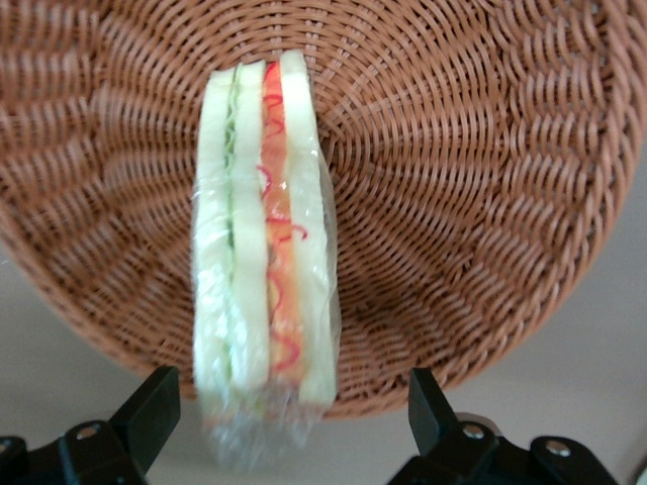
> in terms of distance from the camera, is the basket seen at (455, 202) farther or closer than the sandwich seen at (265, 253)?
farther
> Is my hand over to the left of the basket seen at (455, 202)? (yes/no)
yes
> Moving the basket seen at (455, 202) toward the sandwich seen at (265, 253): is that a move to the left or to the right in this view?
left
